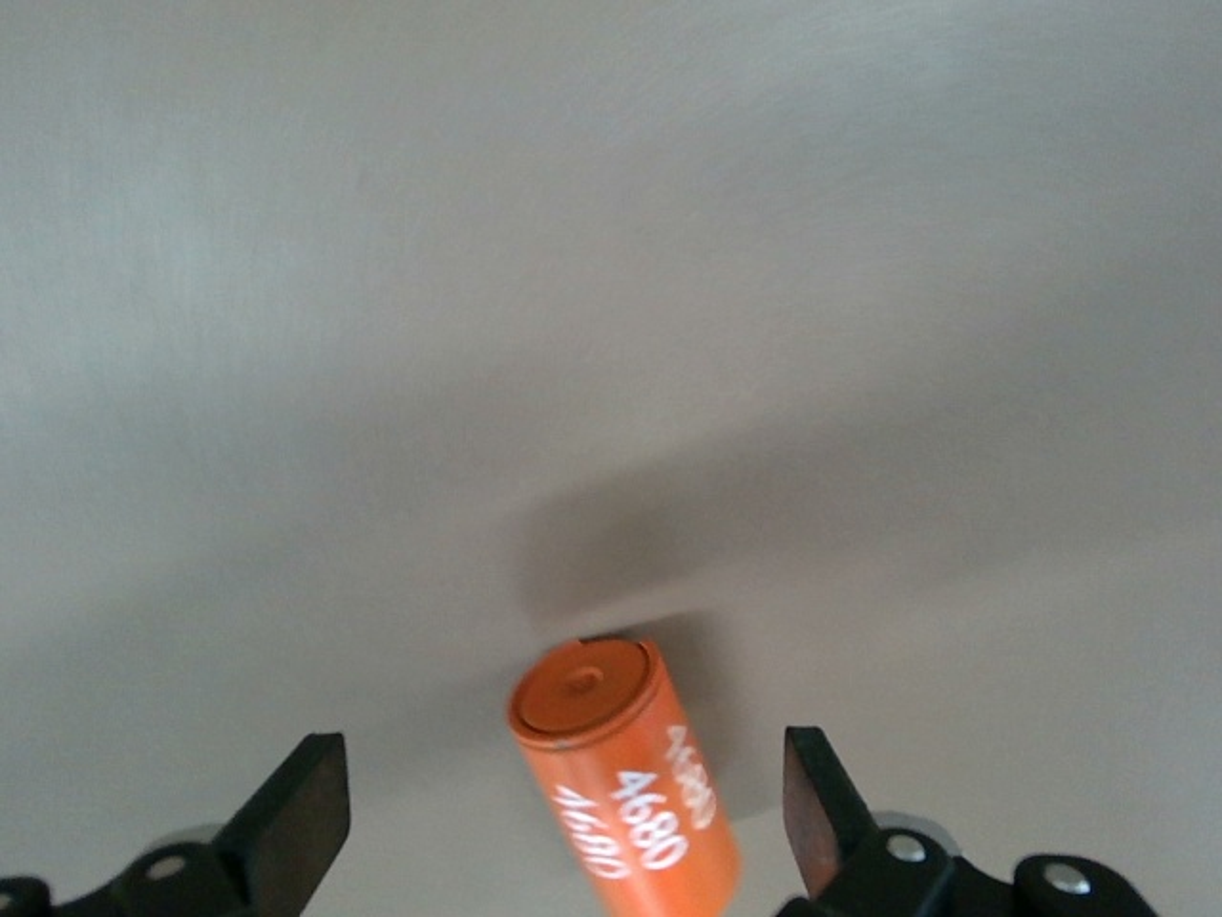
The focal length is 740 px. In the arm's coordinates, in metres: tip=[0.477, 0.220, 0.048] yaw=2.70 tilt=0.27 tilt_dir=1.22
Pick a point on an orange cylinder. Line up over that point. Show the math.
Orange cylinder: pixel (600, 726)
Going straight down, the gripper lands at: (576, 606)
Gap right in the image ≈ 0.006 m
Gap up in the image ≈ -0.014 m
Image right, in the arm's axes = (cos(yaw), sin(yaw)) = (cos(2.70), sin(2.70)) = (-0.904, 0.427)
Image up, in the arm's axes = (-sin(yaw), cos(yaw)) = (-0.427, -0.904)
Move = gap right × image right + gap up × image up = 0.006 × (-0.904, 0.427) + (-0.014) × (-0.427, -0.904) = (0.001, 0.015) m
New position = tip + move = (0.477, 0.220) + (0.001, 0.015) = (0.478, 0.235) m
Length of the move = √(0.001² + 0.015²) = 0.015 m
Lined up to begin with (within 0.02 m)? 0.015 < 0.02, so yes
